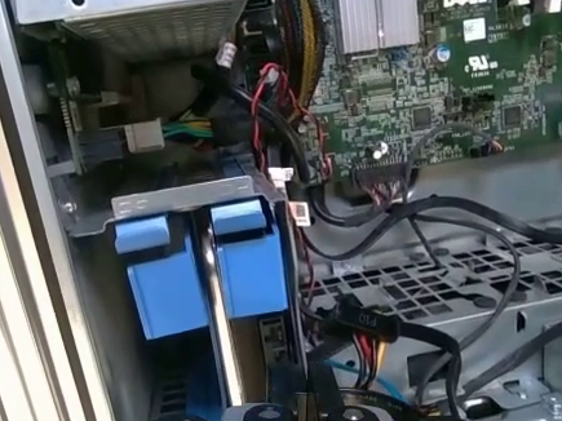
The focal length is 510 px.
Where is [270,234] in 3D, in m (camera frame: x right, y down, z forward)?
(-0.004, 0.008, 0.169)

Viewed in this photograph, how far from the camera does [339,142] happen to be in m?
0.31

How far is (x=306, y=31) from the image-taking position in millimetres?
226

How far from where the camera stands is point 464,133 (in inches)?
12.54

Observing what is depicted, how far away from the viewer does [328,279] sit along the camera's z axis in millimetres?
323

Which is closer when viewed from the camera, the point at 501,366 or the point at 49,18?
the point at 49,18

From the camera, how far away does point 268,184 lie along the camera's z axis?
0.18 m

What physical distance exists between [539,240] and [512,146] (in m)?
0.06

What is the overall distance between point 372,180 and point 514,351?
121 mm

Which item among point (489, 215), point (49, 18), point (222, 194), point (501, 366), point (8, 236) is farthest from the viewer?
point (489, 215)

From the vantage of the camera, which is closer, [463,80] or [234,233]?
[234,233]

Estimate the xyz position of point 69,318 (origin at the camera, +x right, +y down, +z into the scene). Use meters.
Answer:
(-0.064, 0.033, 0.150)

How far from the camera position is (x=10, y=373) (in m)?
0.33

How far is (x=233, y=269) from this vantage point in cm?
16.7

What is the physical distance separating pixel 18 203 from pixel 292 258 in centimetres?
21.2

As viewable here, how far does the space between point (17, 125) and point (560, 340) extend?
0.25m

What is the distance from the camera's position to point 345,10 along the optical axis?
0.28 metres

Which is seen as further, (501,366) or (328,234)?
(328,234)

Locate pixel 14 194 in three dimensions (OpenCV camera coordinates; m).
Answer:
(-0.163, -0.010, 0.305)

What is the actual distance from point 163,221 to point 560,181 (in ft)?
0.97

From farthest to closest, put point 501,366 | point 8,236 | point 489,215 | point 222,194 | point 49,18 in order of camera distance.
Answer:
point 489,215 → point 8,236 → point 501,366 → point 222,194 → point 49,18

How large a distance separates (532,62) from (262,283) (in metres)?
0.24

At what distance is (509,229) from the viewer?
329mm
